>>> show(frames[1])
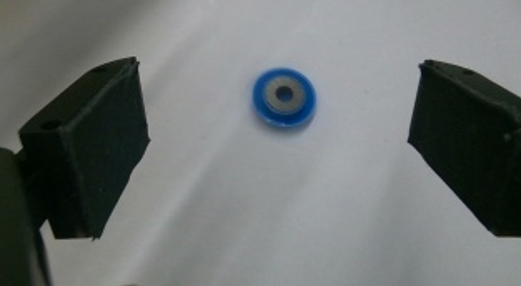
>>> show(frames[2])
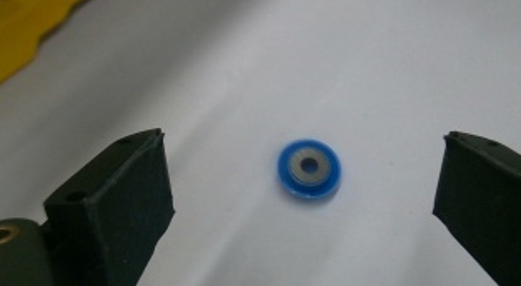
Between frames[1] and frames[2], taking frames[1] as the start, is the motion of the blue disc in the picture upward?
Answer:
no
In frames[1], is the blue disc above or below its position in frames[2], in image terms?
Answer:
above
